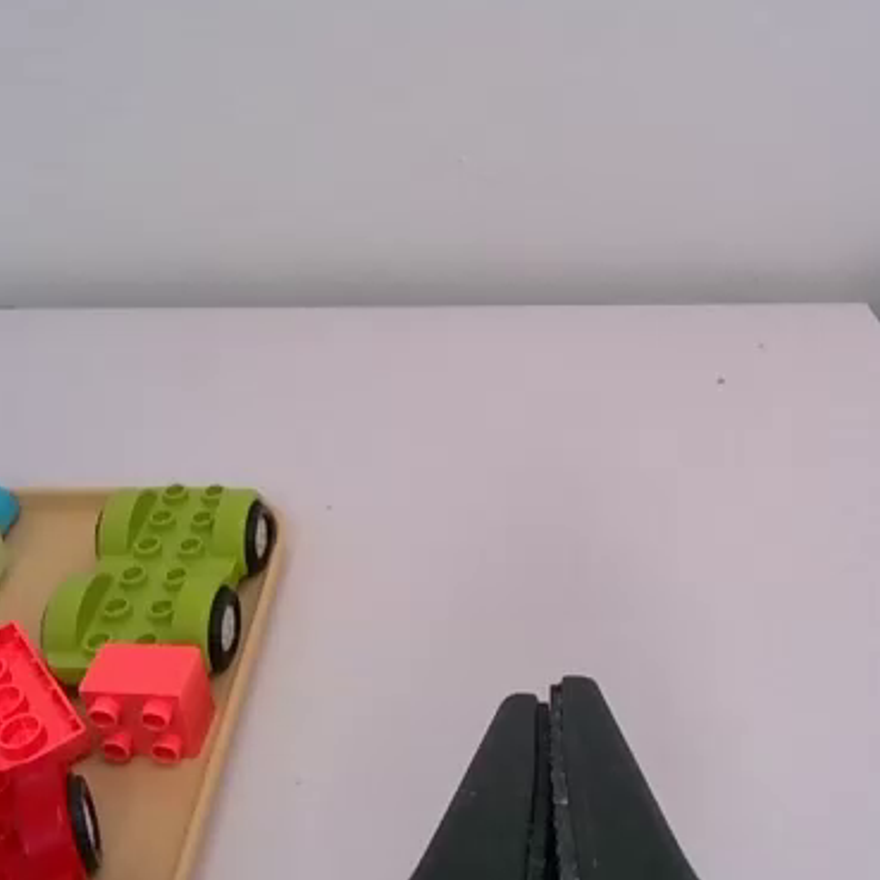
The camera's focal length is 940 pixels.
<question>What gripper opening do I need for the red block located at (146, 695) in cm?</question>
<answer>Maybe 3.7 cm.</answer>
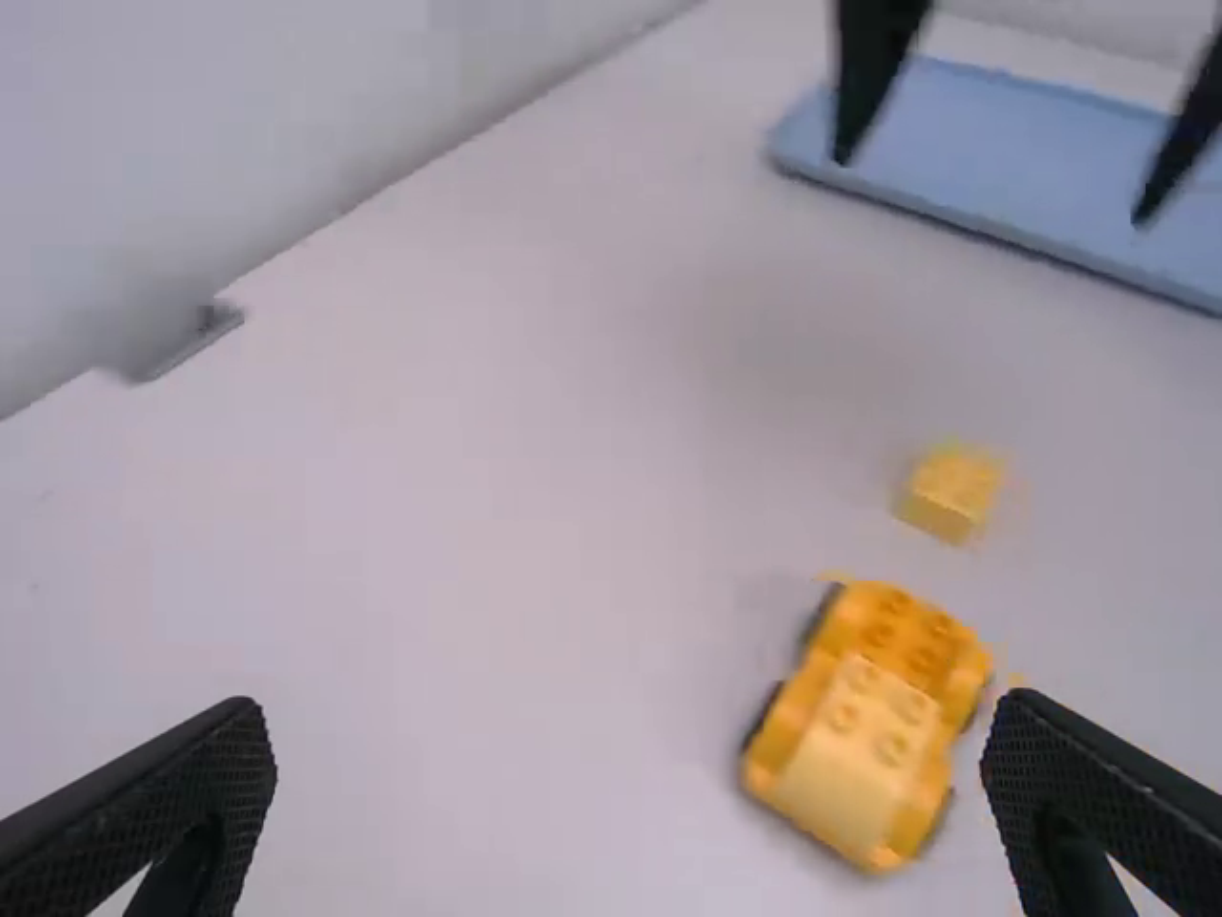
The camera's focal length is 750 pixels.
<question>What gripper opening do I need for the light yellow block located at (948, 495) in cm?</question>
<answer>Maybe 3.4 cm.</answer>
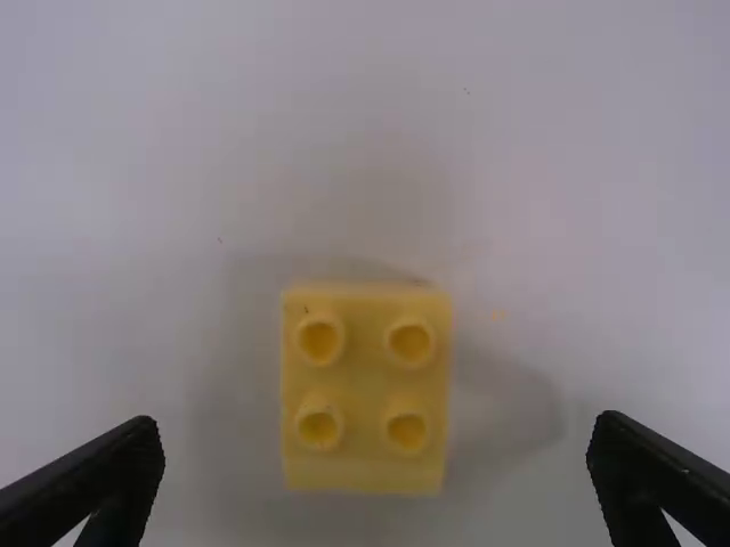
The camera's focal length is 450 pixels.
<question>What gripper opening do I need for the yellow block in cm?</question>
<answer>Maybe 3.2 cm.</answer>
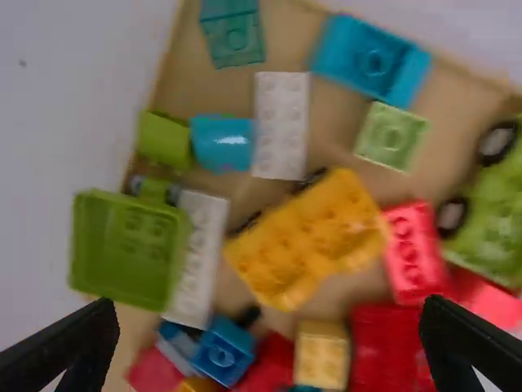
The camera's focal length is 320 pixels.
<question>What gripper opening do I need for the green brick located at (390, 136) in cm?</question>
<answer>Maybe 3.2 cm.</answer>
